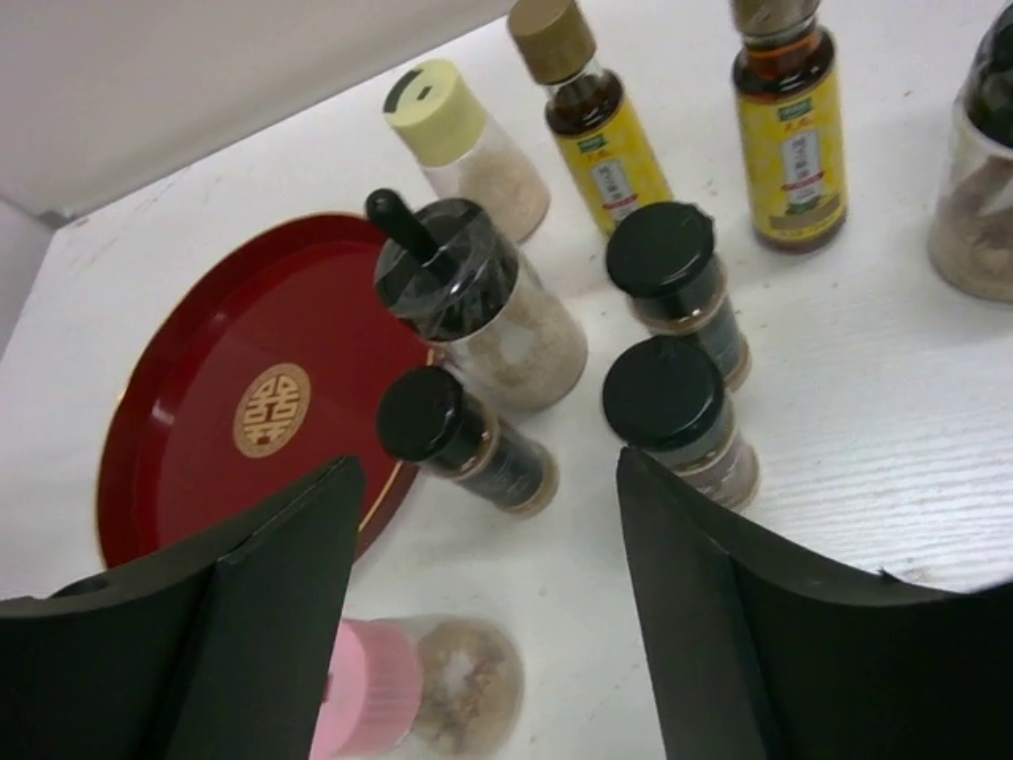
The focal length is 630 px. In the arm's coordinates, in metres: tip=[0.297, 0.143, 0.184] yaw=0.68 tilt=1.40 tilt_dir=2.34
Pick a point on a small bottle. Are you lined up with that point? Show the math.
Small bottle: at (592, 119)
Going straight down, the gripper lands at: (667, 587)
Error right in the picture ≈ 0.019 m (measured in the arm's xy plane; from this camera angle, the point appears left of the landing spot)
Error up in the picture ≈ 0.173 m
Picture right, in the arm's axes = (cos(yaw), sin(yaw)) = (cos(0.68), sin(0.68)) = (0.778, 0.629)
Picture up, in the arm's axes = (-sin(yaw), cos(yaw)) = (-0.629, 0.778)
Move = error right × picture right + error up × picture up = 0.019 × (0.778, 0.629) + 0.173 × (-0.629, 0.778) = (-0.094, 0.147) m
Goal = tip + move = (0.297, 0.143) + (-0.094, 0.147) = (0.203, 0.290) m
Length of the move = √((-0.094)² + 0.147²) = 0.174 m
Lined up (within 0.02 m)? 0.174 ≥ 0.02, so no
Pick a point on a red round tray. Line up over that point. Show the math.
Red round tray: at (261, 379)
Going straight down, the gripper lands at: (667, 587)
Error right in the picture ≈ -0.275 m
Error up in the picture ≈ 0.172 m
Picture right, in the arm's axes = (cos(yaw), sin(yaw)) = (cos(0.68), sin(0.68)) = (0.778, 0.629)
Picture up, in the arm's axes = (-sin(yaw), cos(yaw)) = (-0.629, 0.778)
Move = error right × picture right + error up × picture up = -0.275 × (0.778, 0.629) + 0.172 × (-0.629, 0.778) = (-0.322, -0.039) m
Goal = tip + move = (0.297, 0.143) + (-0.322, -0.039) = (-0.025, 0.104) m
Length of the move = √((-0.322)² + (-0.039)²) = 0.324 m
Lined up to begin with (within 0.02 m)? 0.324 ≥ 0.02, so no
